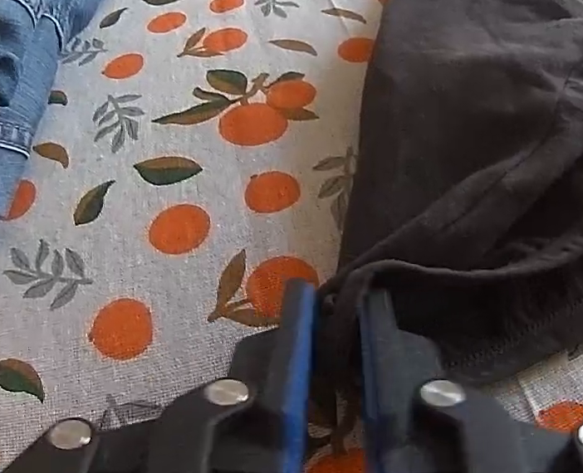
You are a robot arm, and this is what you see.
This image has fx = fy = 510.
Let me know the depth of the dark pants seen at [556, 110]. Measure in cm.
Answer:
15.2
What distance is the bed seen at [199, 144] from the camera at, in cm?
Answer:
19.7
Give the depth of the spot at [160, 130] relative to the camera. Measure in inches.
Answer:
8.0
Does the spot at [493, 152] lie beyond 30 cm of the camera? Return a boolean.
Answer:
false
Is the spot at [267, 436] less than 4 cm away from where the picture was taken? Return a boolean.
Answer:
false
